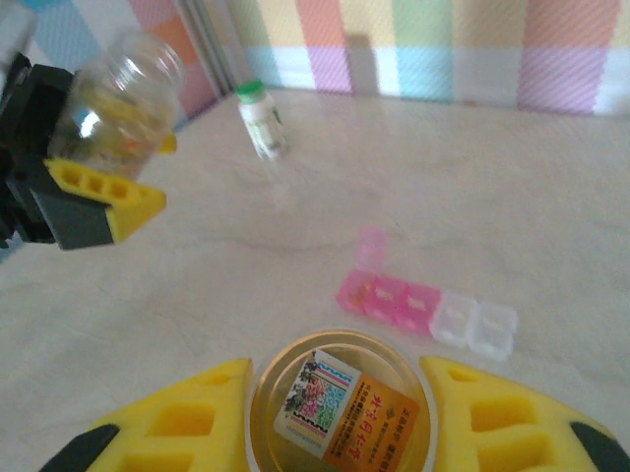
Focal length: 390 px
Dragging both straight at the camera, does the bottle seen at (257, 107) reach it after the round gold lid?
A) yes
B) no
A) yes
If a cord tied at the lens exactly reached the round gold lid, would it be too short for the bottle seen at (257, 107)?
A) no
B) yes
B) yes
